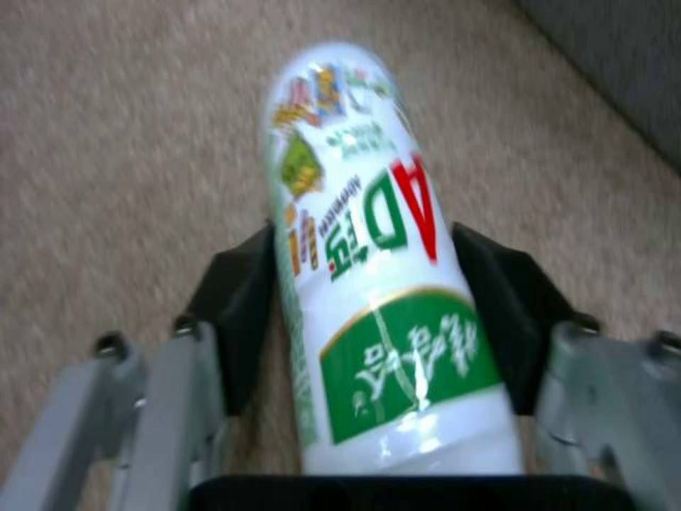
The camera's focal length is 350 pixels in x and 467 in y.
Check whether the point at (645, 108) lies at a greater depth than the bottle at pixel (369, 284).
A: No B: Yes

B

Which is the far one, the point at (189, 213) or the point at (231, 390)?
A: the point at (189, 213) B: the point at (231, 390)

A

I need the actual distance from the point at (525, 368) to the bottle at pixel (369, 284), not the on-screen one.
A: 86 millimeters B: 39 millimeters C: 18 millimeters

B

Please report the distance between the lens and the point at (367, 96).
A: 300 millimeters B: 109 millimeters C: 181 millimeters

B

